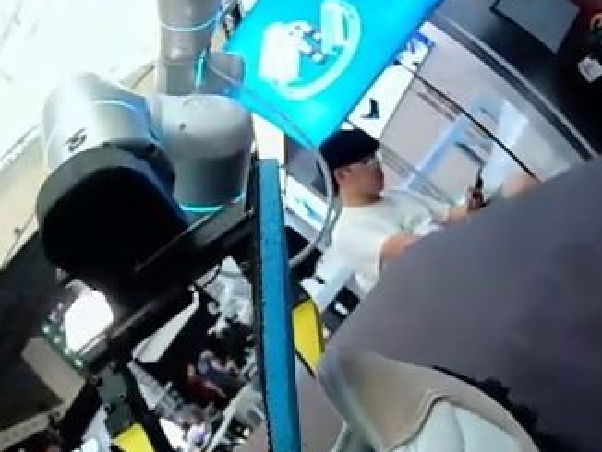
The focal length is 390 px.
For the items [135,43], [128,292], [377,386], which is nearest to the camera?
[377,386]

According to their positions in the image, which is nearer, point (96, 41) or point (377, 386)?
point (377, 386)

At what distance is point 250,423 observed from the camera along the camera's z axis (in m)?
2.183

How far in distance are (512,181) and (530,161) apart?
0.580 m

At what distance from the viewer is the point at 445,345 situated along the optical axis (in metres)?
0.341

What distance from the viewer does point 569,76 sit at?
1418mm

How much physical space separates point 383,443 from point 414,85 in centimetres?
394.8

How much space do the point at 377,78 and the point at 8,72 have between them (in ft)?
15.872

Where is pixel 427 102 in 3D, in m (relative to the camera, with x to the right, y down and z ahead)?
(1.218, -1.256, 3.579)

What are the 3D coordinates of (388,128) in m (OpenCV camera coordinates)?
(0.918, -1.065, 4.011)

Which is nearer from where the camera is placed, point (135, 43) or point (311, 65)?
point (311, 65)

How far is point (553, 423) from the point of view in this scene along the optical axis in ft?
0.488

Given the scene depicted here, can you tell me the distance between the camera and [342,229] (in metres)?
1.400

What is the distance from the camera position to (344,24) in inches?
58.24

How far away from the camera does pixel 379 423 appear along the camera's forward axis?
0.303 ft

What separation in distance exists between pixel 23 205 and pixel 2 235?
1.777 ft

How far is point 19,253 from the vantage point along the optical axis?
4.630 meters

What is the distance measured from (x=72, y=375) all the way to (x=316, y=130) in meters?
5.863

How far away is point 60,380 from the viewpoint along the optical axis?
507.5 centimetres

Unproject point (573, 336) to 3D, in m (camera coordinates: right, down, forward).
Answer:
(0.163, 0.056, 0.185)

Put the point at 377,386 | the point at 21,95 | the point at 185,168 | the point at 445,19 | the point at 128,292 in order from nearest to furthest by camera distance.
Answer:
the point at 377,386
the point at 128,292
the point at 185,168
the point at 445,19
the point at 21,95

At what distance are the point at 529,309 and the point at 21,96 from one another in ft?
19.371
